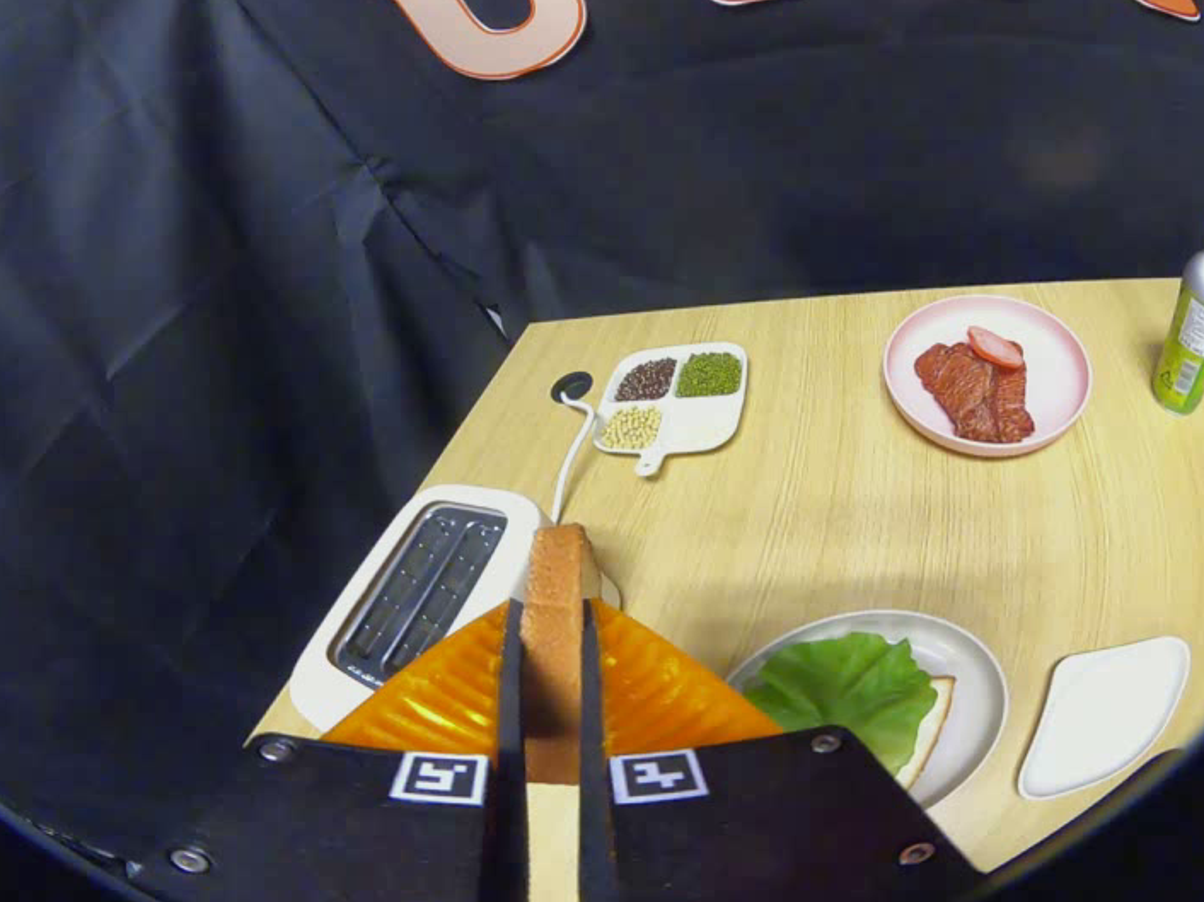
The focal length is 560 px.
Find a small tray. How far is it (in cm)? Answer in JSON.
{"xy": [700, 420], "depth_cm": 52.0}
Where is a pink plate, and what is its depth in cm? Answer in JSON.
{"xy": [935, 326], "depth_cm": 46.9}
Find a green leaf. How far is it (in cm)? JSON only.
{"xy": [851, 684], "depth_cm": 25.7}
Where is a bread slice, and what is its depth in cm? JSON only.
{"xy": [942, 684], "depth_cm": 23.1}
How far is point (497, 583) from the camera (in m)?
0.281
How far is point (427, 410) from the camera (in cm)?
102.5
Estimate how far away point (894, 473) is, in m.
0.390
